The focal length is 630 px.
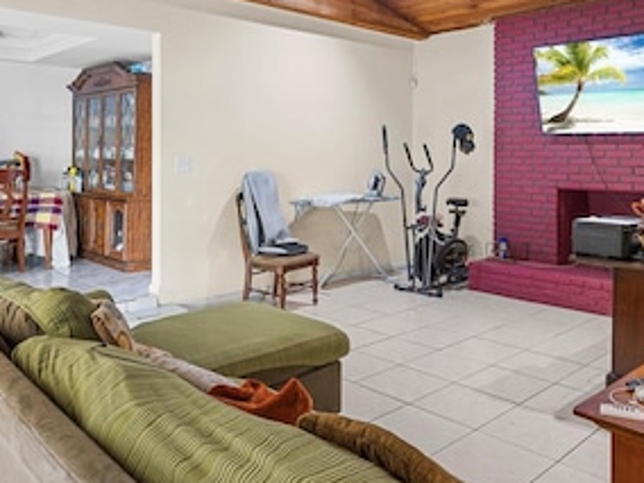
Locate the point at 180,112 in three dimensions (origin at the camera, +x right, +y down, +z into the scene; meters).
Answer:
(-1.11, -1.04, 4.93)

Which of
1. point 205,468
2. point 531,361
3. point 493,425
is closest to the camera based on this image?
point 205,468

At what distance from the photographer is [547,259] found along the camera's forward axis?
19.8 ft

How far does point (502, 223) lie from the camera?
6406 millimetres

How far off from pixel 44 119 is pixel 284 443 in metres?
8.04

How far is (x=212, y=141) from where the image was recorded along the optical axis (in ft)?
17.0

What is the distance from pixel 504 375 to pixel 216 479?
3046 millimetres

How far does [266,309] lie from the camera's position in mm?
3137

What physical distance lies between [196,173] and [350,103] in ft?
6.41

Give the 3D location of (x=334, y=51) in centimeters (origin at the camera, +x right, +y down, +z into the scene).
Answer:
(13, -190, 603)

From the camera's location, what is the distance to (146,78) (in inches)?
242

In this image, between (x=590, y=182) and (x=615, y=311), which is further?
(x=590, y=182)

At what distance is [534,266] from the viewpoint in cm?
566

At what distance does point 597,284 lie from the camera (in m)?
5.04

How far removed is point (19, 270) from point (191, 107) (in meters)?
2.84

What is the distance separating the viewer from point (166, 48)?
4794mm

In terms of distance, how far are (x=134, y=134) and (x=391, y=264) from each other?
296 centimetres

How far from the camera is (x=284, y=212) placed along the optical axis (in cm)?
583

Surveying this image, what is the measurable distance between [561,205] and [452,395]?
324cm

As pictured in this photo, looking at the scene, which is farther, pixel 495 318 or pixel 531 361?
pixel 495 318

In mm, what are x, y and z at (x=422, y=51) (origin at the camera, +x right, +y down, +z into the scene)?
(1152, -2170, 6865)

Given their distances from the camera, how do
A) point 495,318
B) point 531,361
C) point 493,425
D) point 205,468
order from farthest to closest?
point 495,318 → point 531,361 → point 493,425 → point 205,468
